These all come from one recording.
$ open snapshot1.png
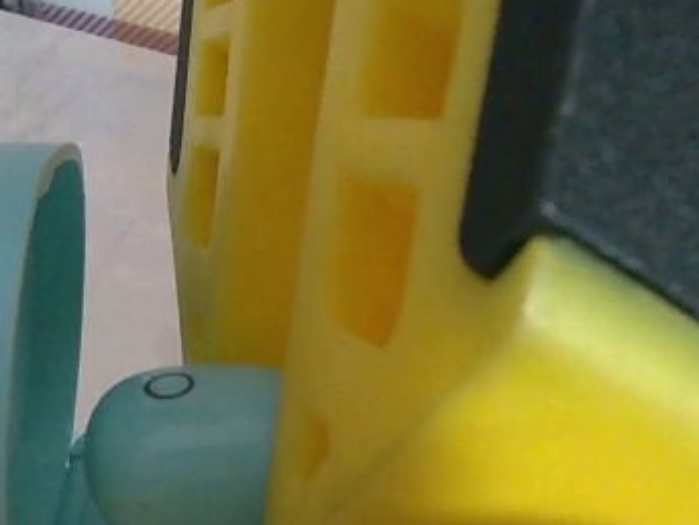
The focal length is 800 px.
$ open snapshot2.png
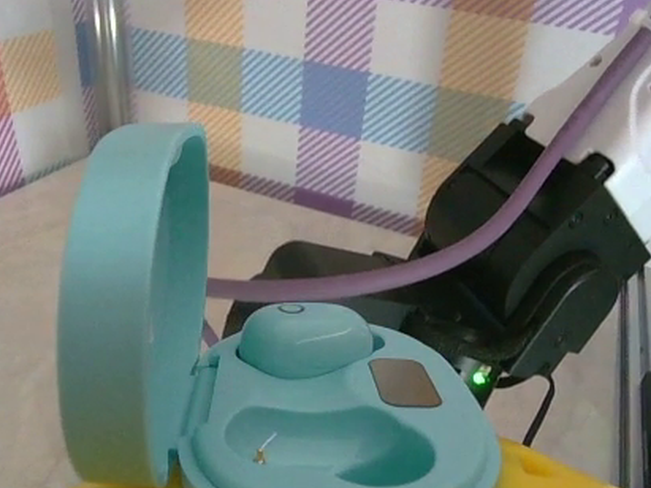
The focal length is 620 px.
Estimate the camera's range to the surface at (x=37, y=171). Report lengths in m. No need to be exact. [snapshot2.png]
0.84 m
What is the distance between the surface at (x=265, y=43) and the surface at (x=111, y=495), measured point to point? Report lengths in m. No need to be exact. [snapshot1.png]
0.04 m
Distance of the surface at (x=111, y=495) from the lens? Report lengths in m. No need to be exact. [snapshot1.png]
0.06 m
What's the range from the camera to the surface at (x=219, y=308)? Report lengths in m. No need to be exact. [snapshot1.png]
0.07 m
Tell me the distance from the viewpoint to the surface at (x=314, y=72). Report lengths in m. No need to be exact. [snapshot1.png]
0.07 m
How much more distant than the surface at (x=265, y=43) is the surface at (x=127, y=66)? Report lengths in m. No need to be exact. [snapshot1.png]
0.62 m
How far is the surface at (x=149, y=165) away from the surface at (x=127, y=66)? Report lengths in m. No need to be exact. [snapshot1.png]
0.17 m
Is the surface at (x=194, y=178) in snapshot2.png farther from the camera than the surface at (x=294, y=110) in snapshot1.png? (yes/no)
yes
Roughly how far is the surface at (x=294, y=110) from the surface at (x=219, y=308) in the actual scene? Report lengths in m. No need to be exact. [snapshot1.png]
0.02 m
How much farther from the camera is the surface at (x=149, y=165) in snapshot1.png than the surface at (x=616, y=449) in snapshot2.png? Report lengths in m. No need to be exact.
0.08 m
